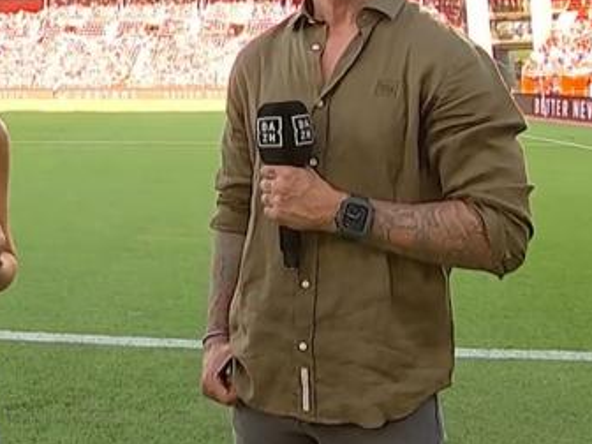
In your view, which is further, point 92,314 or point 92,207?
point 92,207

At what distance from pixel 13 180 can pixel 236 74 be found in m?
13.5

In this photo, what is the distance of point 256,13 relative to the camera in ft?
192

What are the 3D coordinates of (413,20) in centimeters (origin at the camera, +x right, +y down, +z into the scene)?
(25, -42, 216)

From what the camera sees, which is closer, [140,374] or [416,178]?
[416,178]

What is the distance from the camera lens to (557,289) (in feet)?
25.7

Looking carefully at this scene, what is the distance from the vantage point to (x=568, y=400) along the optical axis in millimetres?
5129

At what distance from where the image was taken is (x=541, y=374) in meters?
5.59

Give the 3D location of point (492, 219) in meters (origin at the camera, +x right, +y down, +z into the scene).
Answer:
(0.40, -0.01, 2.09)

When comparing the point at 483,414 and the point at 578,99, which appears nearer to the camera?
the point at 483,414

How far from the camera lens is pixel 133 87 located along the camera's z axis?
51.7 metres

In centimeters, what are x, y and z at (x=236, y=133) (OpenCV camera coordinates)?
(-14, -22, 250)

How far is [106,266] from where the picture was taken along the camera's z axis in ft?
28.3

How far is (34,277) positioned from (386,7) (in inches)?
255

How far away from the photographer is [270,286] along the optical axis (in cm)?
228

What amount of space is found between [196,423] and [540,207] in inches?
343

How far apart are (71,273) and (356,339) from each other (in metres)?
6.43

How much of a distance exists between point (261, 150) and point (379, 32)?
35 cm

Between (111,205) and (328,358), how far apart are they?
1069 centimetres

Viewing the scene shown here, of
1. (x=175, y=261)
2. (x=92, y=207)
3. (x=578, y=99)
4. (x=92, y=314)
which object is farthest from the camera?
(x=578, y=99)

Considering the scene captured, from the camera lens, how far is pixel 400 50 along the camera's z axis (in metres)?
2.12

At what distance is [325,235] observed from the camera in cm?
219

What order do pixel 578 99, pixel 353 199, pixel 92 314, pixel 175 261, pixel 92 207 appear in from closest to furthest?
pixel 353 199
pixel 92 314
pixel 175 261
pixel 92 207
pixel 578 99
